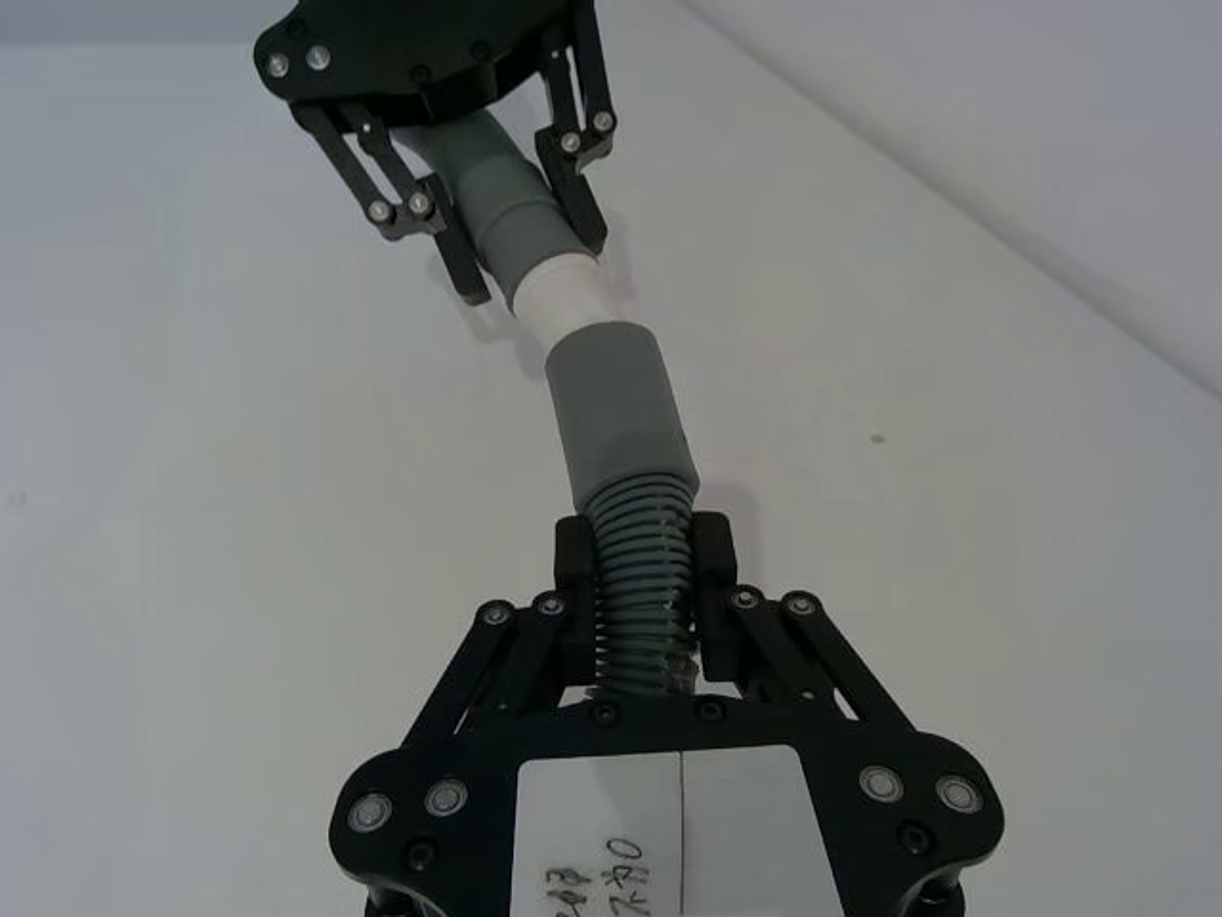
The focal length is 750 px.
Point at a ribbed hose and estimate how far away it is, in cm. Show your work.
Location: (642, 514)
Endpoints: (600, 584), (690, 584)
Apparent span = 690 - 600 = 90 px
Real span ≈ 1.9 cm
Depth = focal length * real span / apparent span = 750 * 1.9 / 90 = 15.8 cm
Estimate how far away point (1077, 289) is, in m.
0.351
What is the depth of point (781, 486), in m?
0.288
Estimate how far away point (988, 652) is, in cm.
24.8
